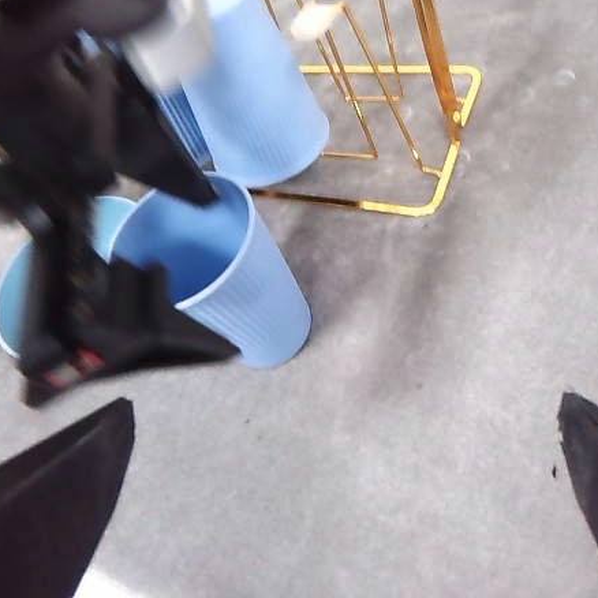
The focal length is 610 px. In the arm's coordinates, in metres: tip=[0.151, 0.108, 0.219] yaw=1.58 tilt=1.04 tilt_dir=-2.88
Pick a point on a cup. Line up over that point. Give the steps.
Cup: pixel (225, 283)
Spot straight below the gripper: (519, 578)
Error right in the picture ≈ -0.097 m
Error up in the picture ≈ 0.112 m
Picture right, in the arm's axes = (cos(yaw), sin(yaw)) = (cos(1.58), sin(1.58)) = (-0.009, 1.000)
Picture up, in the arm's axes = (-sin(yaw), cos(yaw)) = (-1.000, -0.009)
Move = error right × picture right + error up × picture up = -0.097 × (-0.009, 1.000) + 0.112 × (-1.000, -0.009) = (-0.111, -0.098) m
Goal = tip + move = (0.151, 0.108) + (-0.111, -0.098) = (0.040, 0.010) m
Distance to move = √((-0.111)² + (-0.098)²) = 0.148 m
Lined up before the move (within 0.02 m)? 0.148 ≥ 0.02, so no
